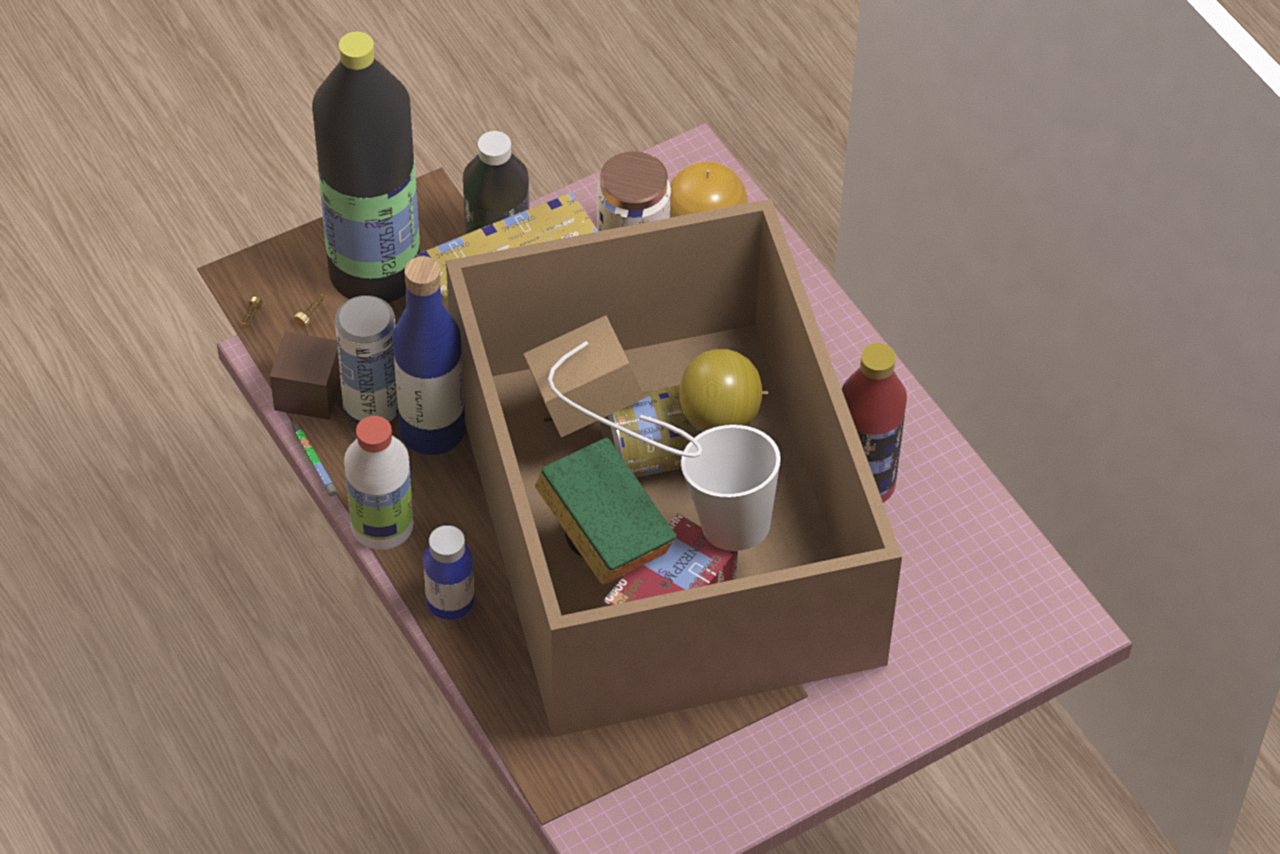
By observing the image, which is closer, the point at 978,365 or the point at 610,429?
the point at 610,429

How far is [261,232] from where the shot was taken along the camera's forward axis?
12.945 feet

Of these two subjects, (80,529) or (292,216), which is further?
(292,216)

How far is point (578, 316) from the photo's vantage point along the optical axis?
3.021m

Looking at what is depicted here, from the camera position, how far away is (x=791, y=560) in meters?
2.943

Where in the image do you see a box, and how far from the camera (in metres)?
(584, 375), 2.917 metres

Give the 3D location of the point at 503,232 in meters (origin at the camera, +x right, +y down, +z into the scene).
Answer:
(-0.126, -0.180, 3.050)

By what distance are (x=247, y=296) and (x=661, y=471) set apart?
1.465 feet

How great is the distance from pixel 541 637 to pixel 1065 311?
0.688 m

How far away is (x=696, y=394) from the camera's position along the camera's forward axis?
2.888 meters

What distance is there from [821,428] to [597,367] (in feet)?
0.672

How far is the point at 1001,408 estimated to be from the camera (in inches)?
133.22

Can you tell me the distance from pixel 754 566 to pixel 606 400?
0.649ft

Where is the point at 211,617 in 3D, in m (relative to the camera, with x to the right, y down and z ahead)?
(-0.470, 0.209, 3.622)

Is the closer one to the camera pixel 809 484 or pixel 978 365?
pixel 809 484

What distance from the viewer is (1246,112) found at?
2.720 meters

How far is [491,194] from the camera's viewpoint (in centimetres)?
304.5

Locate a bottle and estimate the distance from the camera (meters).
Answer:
(878, 413), 2.876 meters

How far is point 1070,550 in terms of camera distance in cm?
338.3
